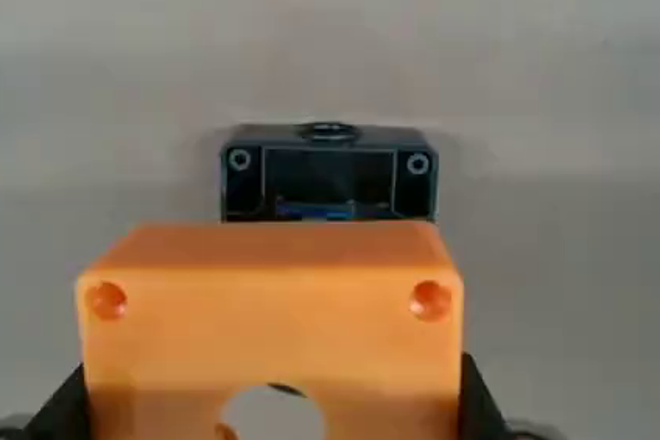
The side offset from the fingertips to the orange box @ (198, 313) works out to 14 mm left.
